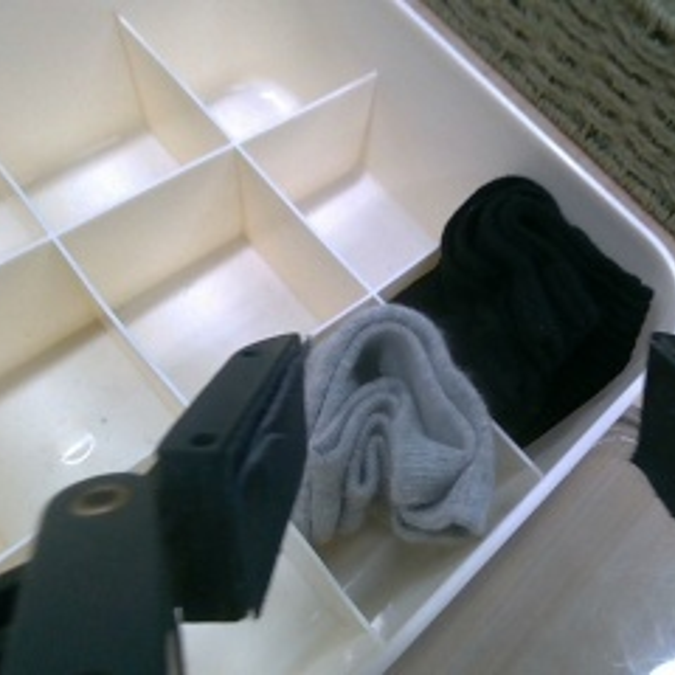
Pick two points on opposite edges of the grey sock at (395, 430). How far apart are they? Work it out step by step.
True size ~ 5.1 cm
Edges: (395, 305), (395, 532)
Size in the image = 532 - 305 = 227 px
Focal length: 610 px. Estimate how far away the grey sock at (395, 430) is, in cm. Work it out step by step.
Depth = focal length * true size / size in the image = 610 * 5.1 / 227 = 13.7 cm
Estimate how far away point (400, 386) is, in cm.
14.2
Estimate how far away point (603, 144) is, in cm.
27.0
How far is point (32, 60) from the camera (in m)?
0.185
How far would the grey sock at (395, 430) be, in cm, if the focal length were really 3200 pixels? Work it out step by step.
Depth = focal length * true size / size in the image = 3200 * 5.1 / 227 = 71.9 cm
